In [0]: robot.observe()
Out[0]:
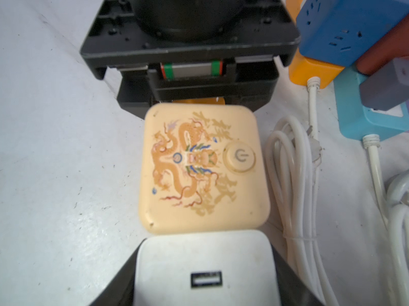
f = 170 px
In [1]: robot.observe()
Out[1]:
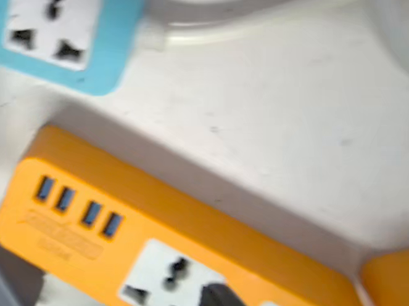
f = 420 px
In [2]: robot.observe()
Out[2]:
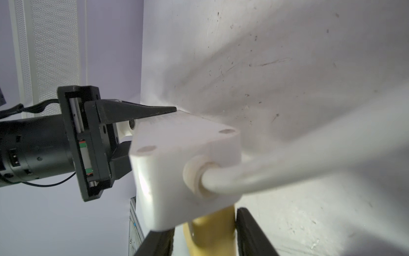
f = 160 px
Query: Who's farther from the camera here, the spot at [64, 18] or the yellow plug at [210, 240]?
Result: The spot at [64, 18].
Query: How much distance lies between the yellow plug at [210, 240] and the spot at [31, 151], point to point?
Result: 18.0 cm.
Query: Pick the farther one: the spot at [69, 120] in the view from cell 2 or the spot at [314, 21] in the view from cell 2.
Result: The spot at [69, 120] in the view from cell 2.
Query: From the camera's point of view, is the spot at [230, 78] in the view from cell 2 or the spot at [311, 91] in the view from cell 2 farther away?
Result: The spot at [230, 78] in the view from cell 2.
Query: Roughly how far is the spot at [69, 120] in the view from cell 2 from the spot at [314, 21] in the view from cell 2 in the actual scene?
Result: 21.5 cm.
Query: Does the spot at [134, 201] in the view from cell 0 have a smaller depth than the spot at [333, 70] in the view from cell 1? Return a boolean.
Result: True
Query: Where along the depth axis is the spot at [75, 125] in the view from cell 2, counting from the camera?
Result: 15.9 cm.
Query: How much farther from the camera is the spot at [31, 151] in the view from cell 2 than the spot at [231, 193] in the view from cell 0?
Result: 8.0 cm.
